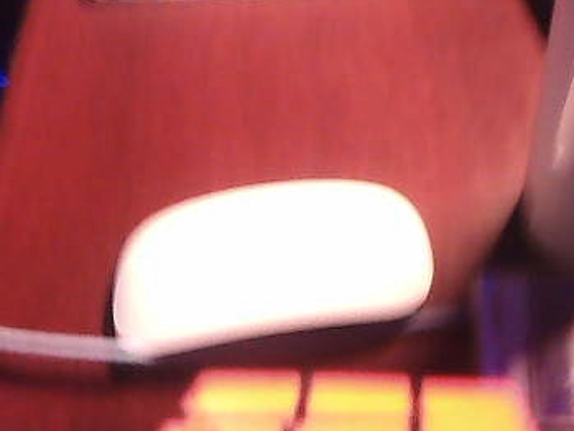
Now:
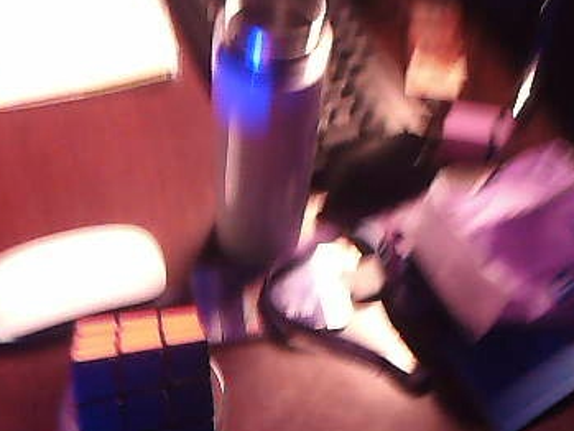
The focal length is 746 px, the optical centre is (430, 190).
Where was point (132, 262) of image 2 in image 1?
[378, 246]
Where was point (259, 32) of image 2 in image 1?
out of view
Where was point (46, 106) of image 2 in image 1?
out of view
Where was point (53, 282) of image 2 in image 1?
[241, 263]
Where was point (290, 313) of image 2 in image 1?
out of view
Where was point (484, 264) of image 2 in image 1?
out of view
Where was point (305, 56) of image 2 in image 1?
out of view
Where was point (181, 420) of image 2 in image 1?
out of view
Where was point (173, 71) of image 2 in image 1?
out of view
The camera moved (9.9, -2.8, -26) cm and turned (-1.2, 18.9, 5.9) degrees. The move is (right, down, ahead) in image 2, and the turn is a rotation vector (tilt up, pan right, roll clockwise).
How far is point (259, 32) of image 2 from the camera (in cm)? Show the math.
Match in image 1: out of view, so can't triangulate
Depth by eye ≈ 41.8 cm
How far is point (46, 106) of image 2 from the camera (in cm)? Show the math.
Match in image 1: out of view, so can't triangulate
Depth by eye ≈ 61.2 cm
